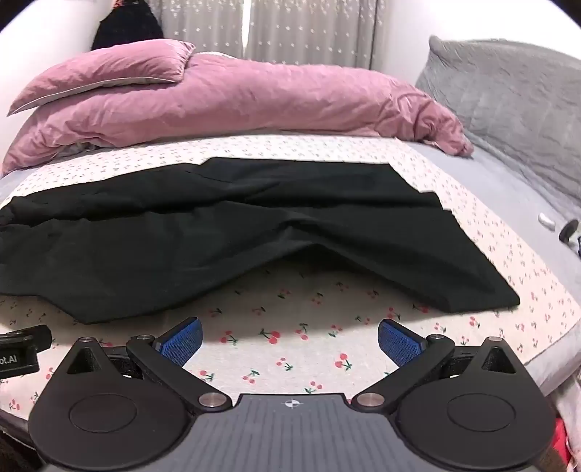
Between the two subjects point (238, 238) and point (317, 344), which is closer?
point (317, 344)

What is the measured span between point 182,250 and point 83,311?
12.8 centimetres

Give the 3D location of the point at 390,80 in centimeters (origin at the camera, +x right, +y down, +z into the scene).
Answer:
(33.9, -62.0, 76.7)

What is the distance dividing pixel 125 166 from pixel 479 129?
4.350ft

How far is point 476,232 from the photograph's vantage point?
1.185 feet

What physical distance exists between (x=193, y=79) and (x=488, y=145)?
3.722 ft

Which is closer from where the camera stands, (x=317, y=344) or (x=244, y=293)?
(x=317, y=344)

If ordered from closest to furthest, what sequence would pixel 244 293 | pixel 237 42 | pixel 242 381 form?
pixel 242 381
pixel 244 293
pixel 237 42

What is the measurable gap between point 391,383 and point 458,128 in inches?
37.75

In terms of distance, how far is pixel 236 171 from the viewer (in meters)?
0.42

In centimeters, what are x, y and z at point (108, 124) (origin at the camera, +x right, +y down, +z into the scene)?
(-50.6, -35.1, 53.4)

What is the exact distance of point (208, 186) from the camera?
0.35 m

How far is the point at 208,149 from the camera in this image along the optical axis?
0.56 metres

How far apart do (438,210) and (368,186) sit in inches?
4.84

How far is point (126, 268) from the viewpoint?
242 millimetres

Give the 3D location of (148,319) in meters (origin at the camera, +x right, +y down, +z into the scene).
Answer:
(-0.127, 0.057, 0.203)

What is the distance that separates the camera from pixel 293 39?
170.9 centimetres

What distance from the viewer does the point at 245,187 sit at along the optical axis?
14.03 inches

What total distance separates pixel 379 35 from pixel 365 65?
0.33 m

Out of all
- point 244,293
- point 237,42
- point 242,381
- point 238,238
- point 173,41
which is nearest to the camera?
point 242,381

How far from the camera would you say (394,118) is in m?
0.73

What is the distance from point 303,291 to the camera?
0.24 meters

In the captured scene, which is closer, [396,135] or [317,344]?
[317,344]
